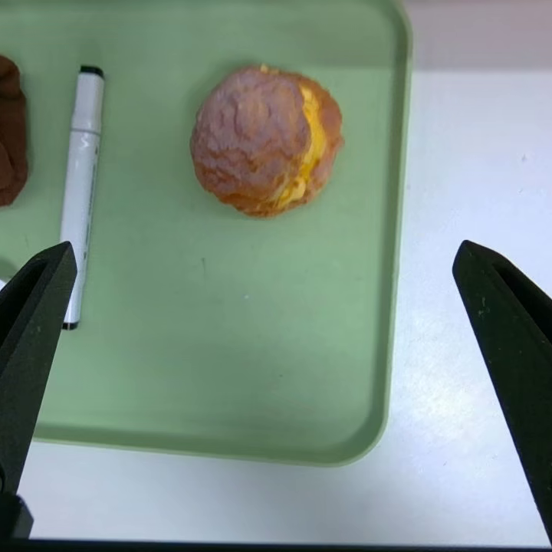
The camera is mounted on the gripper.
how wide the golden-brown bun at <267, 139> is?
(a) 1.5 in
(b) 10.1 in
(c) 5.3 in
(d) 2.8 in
d
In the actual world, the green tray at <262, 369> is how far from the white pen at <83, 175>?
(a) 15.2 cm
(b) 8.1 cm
a
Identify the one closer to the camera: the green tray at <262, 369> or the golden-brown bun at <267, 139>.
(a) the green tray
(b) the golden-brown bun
b
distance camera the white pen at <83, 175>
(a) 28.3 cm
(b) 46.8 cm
a
